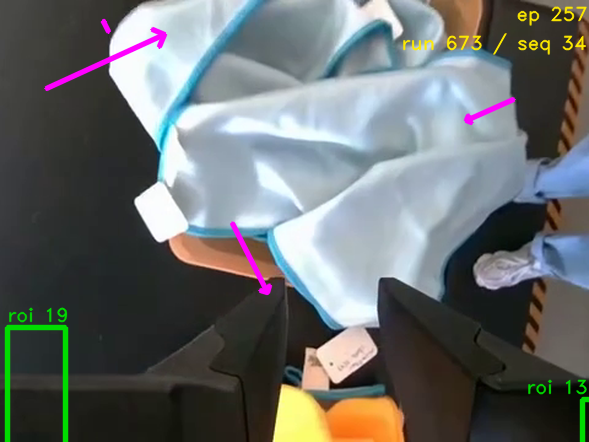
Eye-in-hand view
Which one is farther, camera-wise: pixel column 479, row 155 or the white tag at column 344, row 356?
The white tag at column 344, row 356 is deeper.
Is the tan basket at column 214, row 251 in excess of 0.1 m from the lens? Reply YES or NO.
YES
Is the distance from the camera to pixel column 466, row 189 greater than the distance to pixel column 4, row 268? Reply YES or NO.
NO
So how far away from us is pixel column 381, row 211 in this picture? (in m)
It's 0.274 m away.
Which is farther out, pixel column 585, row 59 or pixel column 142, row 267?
It's pixel column 585, row 59.
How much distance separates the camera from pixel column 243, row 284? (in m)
It's 0.358 m away.
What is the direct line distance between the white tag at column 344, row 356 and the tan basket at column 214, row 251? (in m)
Approximately 0.151 m.
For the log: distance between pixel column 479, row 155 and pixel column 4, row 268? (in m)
About 0.404 m.
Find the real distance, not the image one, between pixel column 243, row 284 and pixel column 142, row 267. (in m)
My estimate is 0.091 m.
